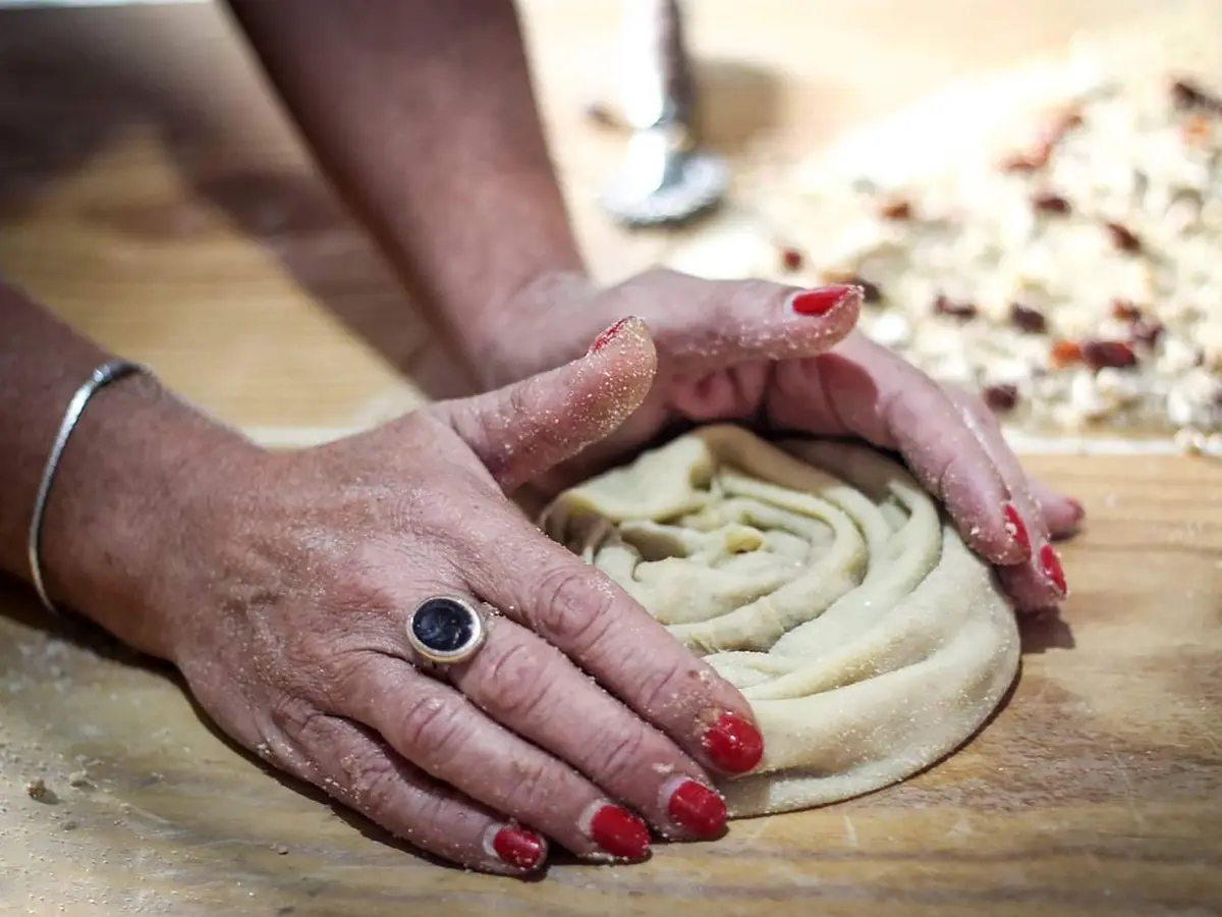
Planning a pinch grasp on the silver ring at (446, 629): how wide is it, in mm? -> 19 millimetres
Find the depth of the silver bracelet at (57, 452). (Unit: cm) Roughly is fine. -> 51 centimetres
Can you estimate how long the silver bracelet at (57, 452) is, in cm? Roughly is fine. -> 7 centimetres
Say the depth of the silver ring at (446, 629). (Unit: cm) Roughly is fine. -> 43 centimetres
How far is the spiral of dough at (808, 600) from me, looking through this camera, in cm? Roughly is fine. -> 48 centimetres
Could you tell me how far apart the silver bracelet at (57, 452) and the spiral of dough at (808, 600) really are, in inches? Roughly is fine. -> 8 inches
